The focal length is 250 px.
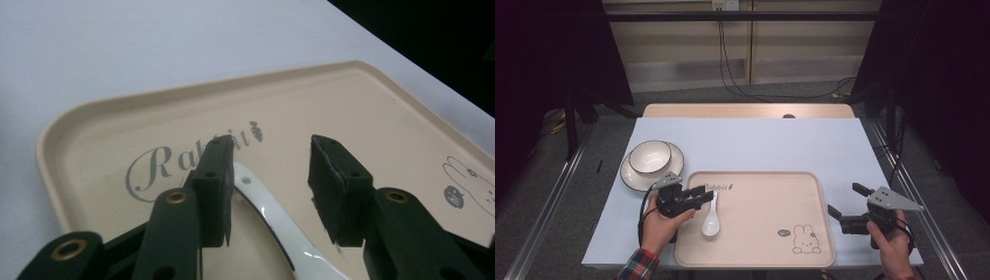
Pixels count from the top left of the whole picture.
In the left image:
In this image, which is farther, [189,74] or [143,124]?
[189,74]

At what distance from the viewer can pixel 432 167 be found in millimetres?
250

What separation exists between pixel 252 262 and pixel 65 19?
225mm

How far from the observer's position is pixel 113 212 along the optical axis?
0.382 ft

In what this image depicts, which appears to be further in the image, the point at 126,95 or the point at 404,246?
the point at 126,95

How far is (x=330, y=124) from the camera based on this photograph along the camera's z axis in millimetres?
233

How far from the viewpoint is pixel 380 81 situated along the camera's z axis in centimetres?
34.4

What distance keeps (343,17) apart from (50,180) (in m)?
0.565

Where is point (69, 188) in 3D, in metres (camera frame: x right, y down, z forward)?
(-0.082, 0.022, 0.116)

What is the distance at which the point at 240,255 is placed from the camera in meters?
0.126

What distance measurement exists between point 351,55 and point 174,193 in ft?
1.275

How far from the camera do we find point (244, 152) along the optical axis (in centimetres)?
17.1

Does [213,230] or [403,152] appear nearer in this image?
[213,230]

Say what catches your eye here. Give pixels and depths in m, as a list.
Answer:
- handle [265, 207]: 0.143 m

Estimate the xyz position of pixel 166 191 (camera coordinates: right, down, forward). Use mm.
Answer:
(-23, 15, 71)

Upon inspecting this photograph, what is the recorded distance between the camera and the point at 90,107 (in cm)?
13.9

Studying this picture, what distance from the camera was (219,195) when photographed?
0.240 feet

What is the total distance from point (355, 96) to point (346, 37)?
19.4 centimetres
